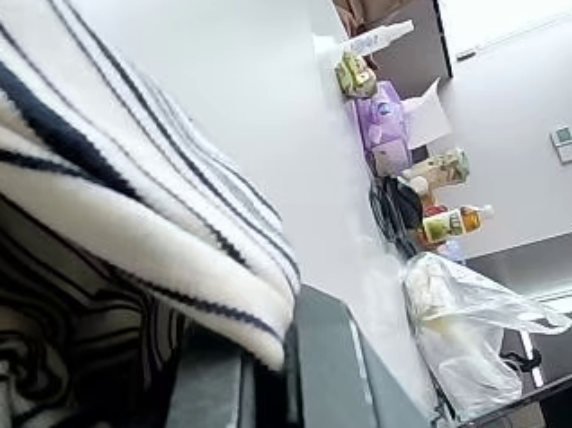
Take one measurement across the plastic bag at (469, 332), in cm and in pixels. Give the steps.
Actual size ≈ 17.7 cm
Edges: (442, 388), (494, 283)
Size in pixels = sqrt((494 - 442)^2 + (388 - 283)^2) = 117 px
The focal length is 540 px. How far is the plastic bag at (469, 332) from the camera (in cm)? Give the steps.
Depth = focal length * actual size / size in pixels = 540 * 17.7 / 117 = 81.7 cm
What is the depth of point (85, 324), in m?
0.10
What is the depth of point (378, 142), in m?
0.88
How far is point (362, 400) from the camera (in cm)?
6.2
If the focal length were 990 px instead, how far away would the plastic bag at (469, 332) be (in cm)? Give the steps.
Depth = focal length * actual size / size in pixels = 990 * 17.7 / 117 = 149.8 cm
